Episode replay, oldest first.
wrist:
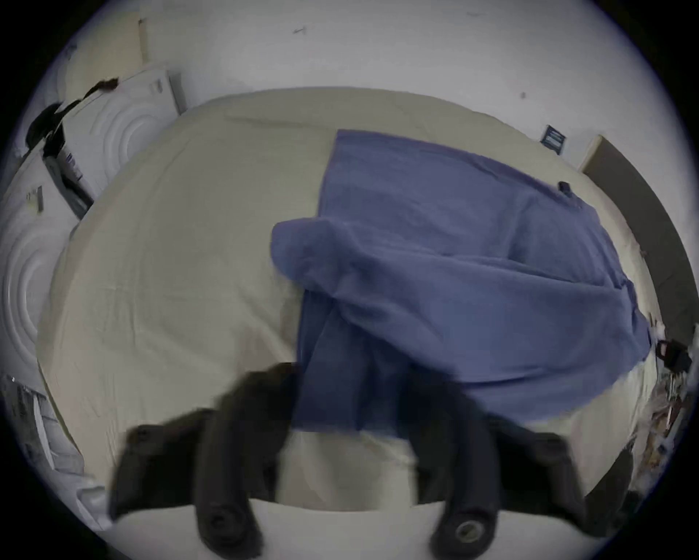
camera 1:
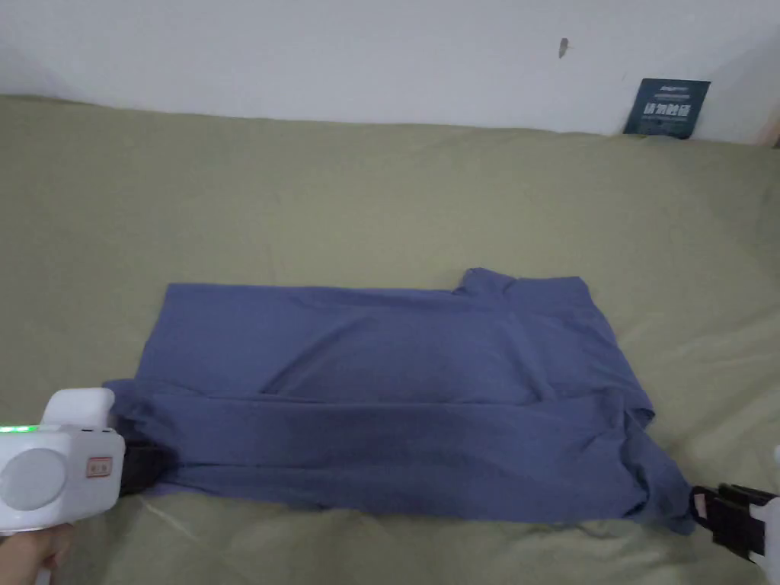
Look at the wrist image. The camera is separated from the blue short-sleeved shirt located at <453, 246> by 0.150 meters.
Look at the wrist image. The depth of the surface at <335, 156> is 0.205 meters.
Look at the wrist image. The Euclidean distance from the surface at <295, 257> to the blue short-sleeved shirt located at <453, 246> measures 0.120 meters.
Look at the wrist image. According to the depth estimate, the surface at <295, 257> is 0.130 meters from the camera.
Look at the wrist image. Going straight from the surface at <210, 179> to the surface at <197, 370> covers 0.216 meters.
